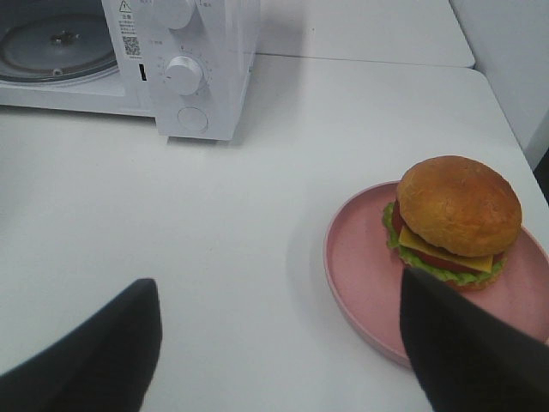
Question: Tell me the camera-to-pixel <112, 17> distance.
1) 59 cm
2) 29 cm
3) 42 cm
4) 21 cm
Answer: 3

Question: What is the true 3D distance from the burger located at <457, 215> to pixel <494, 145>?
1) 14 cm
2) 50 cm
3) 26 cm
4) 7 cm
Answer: 3

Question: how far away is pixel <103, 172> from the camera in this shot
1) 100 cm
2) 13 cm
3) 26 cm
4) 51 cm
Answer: 4

